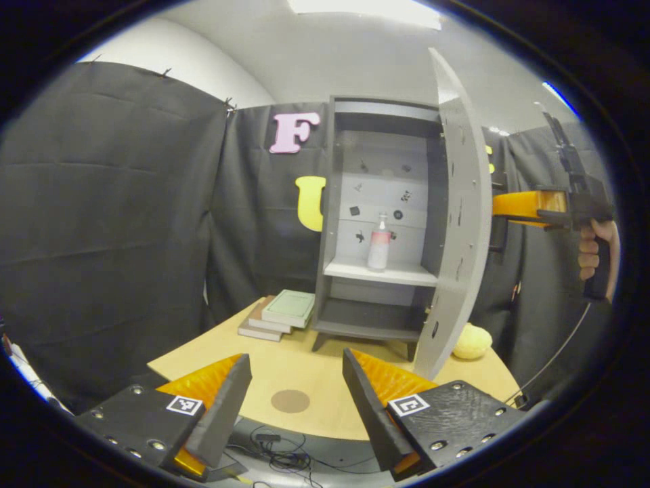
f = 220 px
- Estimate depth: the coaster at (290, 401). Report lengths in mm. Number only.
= 441
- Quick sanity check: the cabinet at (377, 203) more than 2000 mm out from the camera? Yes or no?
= No
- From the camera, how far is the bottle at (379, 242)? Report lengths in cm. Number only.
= 68.2
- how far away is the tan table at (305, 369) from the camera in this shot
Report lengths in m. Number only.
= 0.602
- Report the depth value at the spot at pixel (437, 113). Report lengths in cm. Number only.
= 52.6
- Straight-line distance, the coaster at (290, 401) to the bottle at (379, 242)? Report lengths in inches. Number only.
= 24.0
